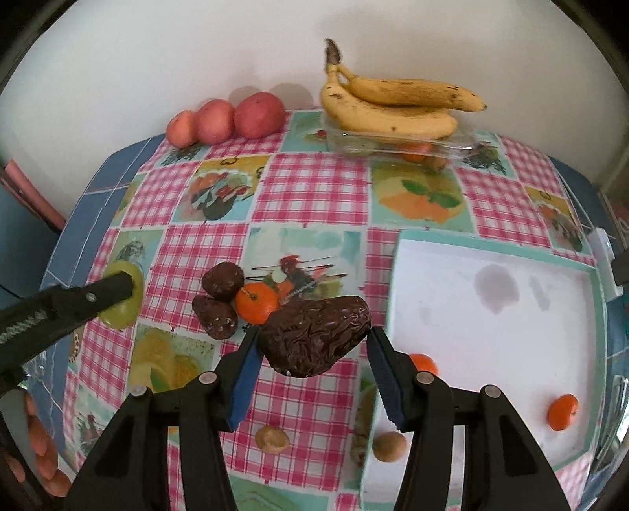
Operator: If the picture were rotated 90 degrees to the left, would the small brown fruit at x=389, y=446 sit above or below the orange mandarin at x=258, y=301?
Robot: above
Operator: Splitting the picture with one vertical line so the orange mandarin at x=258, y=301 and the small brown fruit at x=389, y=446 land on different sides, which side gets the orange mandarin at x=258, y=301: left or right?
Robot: left
